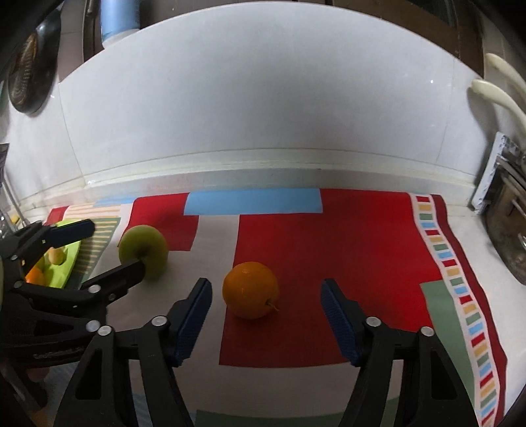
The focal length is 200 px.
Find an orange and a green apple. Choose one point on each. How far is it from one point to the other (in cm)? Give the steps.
Orange: at (251, 291), depth: about 12.5 cm
Green apple: at (143, 242), depth: about 14.7 cm
Difference in the image plane: about 9.7 cm
Depth difference = 14.7 - 12.5 = 2.2 cm
Total distance = sqrt(difference in the image plane^2 + depth difference^2) = sqrt(9.7^2 + 2.2^2) = 9.9 cm
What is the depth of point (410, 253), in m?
0.17
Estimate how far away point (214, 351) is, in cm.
12.2
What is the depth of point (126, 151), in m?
0.23
